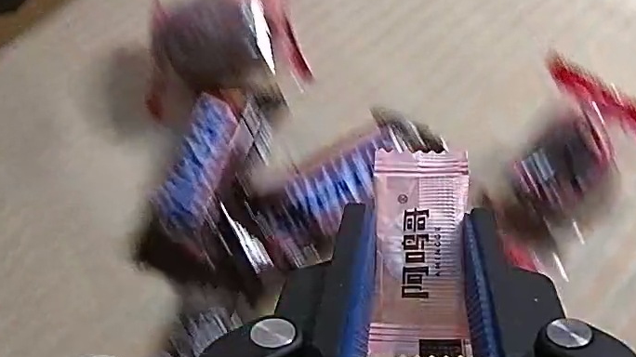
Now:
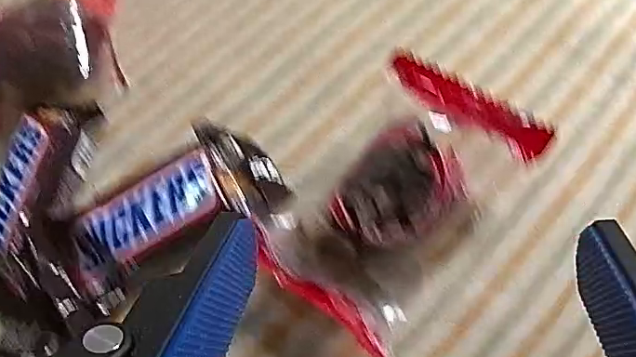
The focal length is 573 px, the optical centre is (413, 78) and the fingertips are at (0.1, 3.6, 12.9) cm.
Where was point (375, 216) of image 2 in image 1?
[553, 181]
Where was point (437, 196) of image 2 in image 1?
[597, 166]
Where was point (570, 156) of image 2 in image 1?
out of view
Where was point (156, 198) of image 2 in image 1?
[354, 167]
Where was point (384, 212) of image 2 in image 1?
[560, 178]
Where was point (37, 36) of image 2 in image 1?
[218, 26]
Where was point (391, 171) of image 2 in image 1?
[563, 147]
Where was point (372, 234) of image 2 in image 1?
[551, 195]
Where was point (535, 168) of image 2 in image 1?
out of view
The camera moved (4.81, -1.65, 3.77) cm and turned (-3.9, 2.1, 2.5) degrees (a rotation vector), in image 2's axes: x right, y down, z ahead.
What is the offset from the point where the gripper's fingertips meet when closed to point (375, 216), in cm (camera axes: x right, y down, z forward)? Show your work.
Match in image 1: (553, 181)
Lens distortion: small
Corrected for the turn = (553, 181) rotated by (3.9, -2.1, -2.5) degrees = (533, 135)
Shift in x = 533 − 375 = 158 px
Pixels from centre = 533 − 413 = 120 px
Depth = (focal length × move right − pixels from centre × move ahead) ÷ shift = (573 × 4.81 − 120 × 3.77) ÷ 158 = (2756.13 − 452.4) ÷ 158 = 2303.73 ÷ 158 = 14.6 cm
Right of the camera = (x − centre x) × depth ÷ focal length = (375 − 413) × 14.6 ÷ 573 = -1.0 cm
Down from the camera = (y − centre y) × depth ÷ focal length = (216 − 78) × 14.6 ÷ 573 = 3.5 cm
From the fingertips = (right, down, depth) − fingertips = (-1.0, 3.5, 14.6) − (0.1, 3.6, 12.9) = (-1.1, -0.1, 1.7) cm
If I closed now, would that point be between the fingertips? no
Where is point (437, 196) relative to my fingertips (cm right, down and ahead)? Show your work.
Match in image 1: (597, 166)
Lens distortion: small
Corrected for the turn = (597, 166) rotated by (3.9, -2.1, -2.5) degrees = (576, 118)
Shift in x = 576 − 437 = 139 px
Pixels from centre = 576 − 413 = 163 px
Depth = (focal length × move right − pixels from centre × move ahead) ÷ shift = (573 × 4.81 − 163 × 3.77) ÷ 139 = (2756.13 − 614.51) ÷ 139 = 2141.62 ÷ 139 = 15.4 cm
Right of the camera = (x − centre x) × depth ÷ focal length = (437 − 413) × 15.4 ÷ 573 = 0.6 cm
Down from the camera = (y − centre y) × depth ÷ focal length = (196 − 78) × 15.4 ÷ 573 = 3.2 cm
From the fingertips = (right, down, depth) − fingertips = (0.6, 3.2, 15.4) − (0.1, 3.6, 12.9) = (0.5, -0.4, 2.5) cm
If I closed now, would that point be between the fingertips? no
